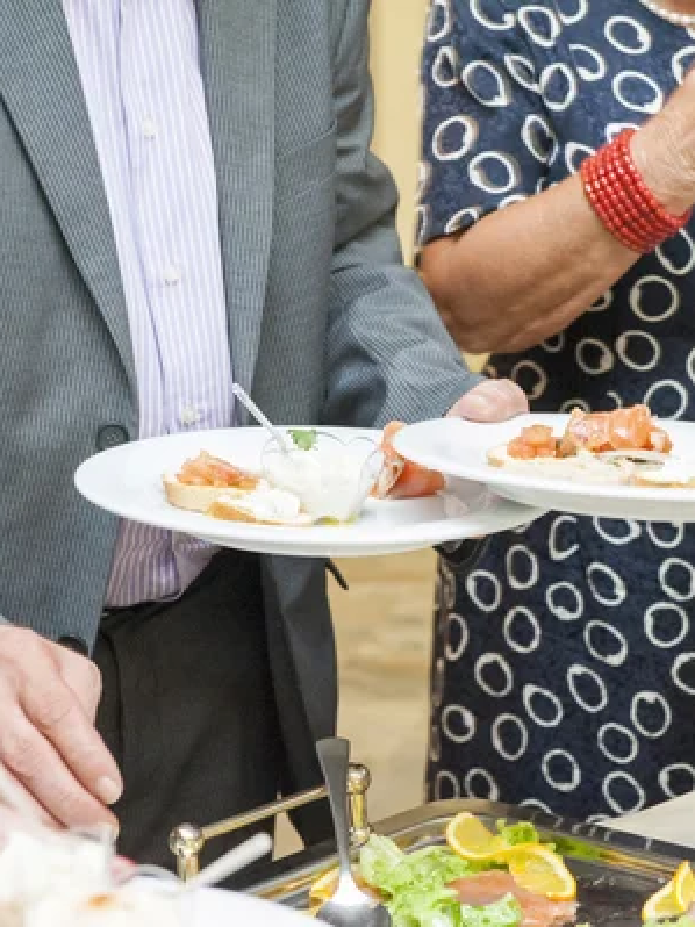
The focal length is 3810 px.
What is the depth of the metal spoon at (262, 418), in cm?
217.8
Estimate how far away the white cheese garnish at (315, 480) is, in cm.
215.0
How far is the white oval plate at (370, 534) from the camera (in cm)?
212.7
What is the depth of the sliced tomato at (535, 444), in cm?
222.1
